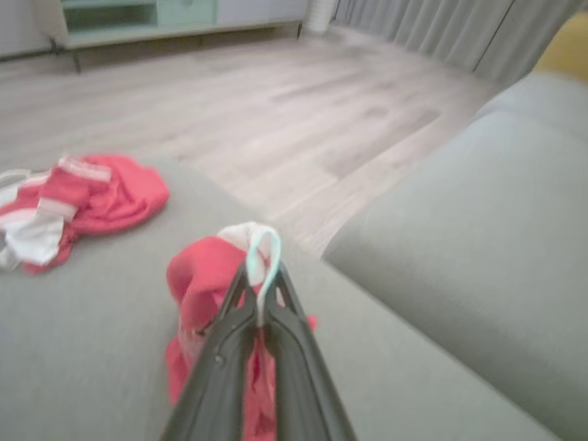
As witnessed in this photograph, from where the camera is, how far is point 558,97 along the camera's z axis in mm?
1564

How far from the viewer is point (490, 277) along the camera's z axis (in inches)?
21.66

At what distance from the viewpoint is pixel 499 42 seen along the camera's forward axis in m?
3.00

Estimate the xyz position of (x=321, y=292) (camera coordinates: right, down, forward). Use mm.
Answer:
(37, 100, 422)

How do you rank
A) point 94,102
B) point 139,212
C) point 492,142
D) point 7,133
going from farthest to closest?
point 94,102 > point 7,133 > point 492,142 > point 139,212

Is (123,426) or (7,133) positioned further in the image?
(7,133)

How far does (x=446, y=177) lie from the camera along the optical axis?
2.531 ft

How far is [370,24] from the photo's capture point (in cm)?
361.0

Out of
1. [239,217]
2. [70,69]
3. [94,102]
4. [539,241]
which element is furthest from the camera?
[70,69]

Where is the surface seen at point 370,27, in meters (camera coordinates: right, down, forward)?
(0.831, -2.131, 3.620)

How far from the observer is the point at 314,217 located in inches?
44.99

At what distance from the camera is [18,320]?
0.979 feet

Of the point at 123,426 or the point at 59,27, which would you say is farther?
the point at 59,27

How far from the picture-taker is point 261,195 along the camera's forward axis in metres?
1.18

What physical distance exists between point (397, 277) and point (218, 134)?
1148mm

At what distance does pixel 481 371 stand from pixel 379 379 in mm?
287

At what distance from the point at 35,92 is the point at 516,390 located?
2159 mm

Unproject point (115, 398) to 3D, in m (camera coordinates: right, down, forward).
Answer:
(-0.175, 0.175, 0.264)

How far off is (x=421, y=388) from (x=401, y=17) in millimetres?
3917

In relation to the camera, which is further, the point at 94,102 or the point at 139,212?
the point at 94,102

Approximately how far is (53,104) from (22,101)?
16.2 centimetres

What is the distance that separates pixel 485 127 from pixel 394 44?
290.4cm

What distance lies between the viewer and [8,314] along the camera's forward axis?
0.30 metres
